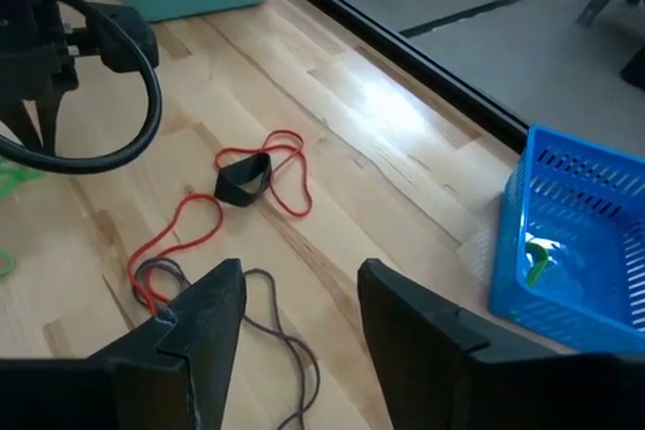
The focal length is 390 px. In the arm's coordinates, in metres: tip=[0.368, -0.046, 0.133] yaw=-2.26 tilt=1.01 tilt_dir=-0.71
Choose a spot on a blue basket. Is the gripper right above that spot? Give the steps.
Blue basket: pixel (578, 198)
Going straight down, the gripper lands at: (280, 393)
Gap right in the picture ≈ 0.241 m
Gap up in the picture ≈ 0.144 m
Picture right, in the arm's axes = (cos(yaw), sin(yaw)) = (cos(-2.26), sin(-2.26)) = (-0.636, -0.772)
Picture up, in the arm's axes = (-sin(yaw), cos(yaw)) = (0.772, -0.636)
Move = gap right × picture right + gap up × picture up = 0.241 × (-0.636, -0.772) + 0.144 × (0.772, -0.636) = (-0.042, -0.278) m
Goal = tip + move = (0.368, -0.046) + (-0.042, -0.278) = (0.326, -0.324) m
Length of the move = √((-0.042)² + (-0.278)²) = 0.281 m
Lined up (within 0.02 m)? 0.281 ≥ 0.02, so no
